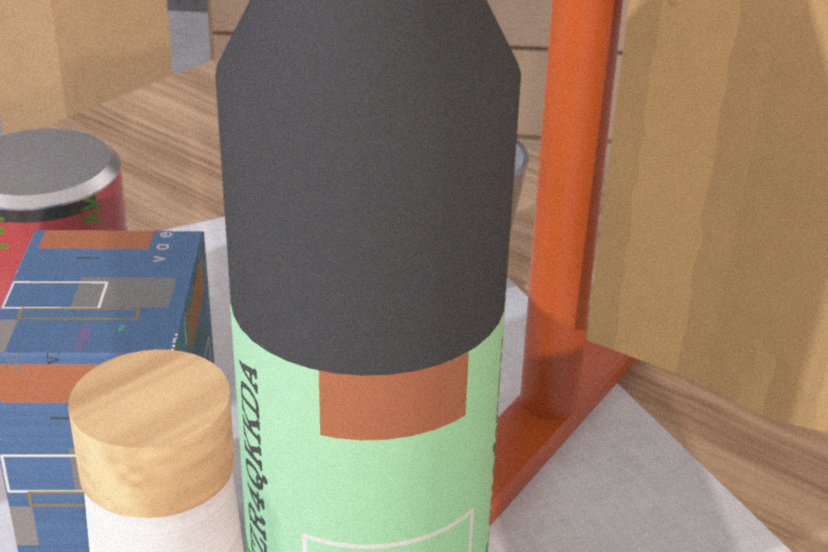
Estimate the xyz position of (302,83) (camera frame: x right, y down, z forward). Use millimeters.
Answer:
(-29, -50, 335)

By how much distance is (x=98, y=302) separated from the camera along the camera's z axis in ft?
1.430

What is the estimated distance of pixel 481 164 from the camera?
353 mm

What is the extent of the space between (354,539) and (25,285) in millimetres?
145

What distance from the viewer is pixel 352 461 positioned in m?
0.393

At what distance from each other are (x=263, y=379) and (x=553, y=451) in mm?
222

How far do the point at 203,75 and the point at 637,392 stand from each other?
0.456 m

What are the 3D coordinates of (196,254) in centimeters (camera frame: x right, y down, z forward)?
(-7.9, -0.8, 46.3)

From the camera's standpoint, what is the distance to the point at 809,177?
0.450 metres

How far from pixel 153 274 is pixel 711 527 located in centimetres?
26.1

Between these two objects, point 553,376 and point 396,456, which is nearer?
point 396,456

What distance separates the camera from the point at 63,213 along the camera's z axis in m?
0.559

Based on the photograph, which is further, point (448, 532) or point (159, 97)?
point (159, 97)

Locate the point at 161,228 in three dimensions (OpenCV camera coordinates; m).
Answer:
(-0.148, -0.028, 0.753)

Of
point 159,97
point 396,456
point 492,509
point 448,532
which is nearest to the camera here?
point 396,456

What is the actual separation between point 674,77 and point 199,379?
10.81 inches

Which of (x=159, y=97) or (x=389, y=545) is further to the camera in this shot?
(x=159, y=97)

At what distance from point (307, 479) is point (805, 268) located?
19.8 cm

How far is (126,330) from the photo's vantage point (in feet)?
1.384

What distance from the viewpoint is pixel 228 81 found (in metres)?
0.353

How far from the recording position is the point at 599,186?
52.8cm

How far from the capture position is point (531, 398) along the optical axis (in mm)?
585

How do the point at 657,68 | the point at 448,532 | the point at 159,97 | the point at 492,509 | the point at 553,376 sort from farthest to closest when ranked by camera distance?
the point at 159,97
the point at 553,376
the point at 492,509
the point at 657,68
the point at 448,532
